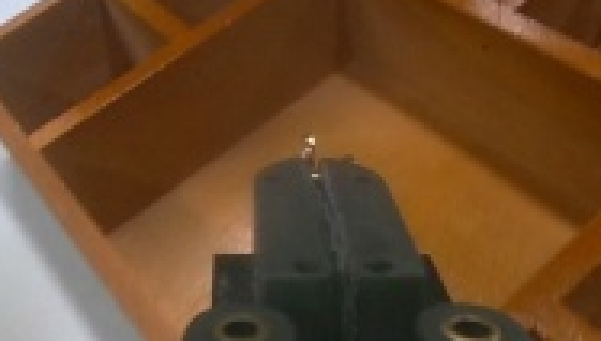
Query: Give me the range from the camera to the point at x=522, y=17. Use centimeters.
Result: Close to 19.6cm.
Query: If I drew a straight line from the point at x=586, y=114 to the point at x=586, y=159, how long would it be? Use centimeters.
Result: Approximately 1.5cm.
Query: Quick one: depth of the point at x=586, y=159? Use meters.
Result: Estimated at 0.195m.
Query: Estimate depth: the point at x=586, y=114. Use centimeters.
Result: Approximately 18.7cm.
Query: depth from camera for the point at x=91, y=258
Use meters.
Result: The camera is 0.167m from the point at x=91, y=258.
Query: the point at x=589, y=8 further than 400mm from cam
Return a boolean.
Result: False
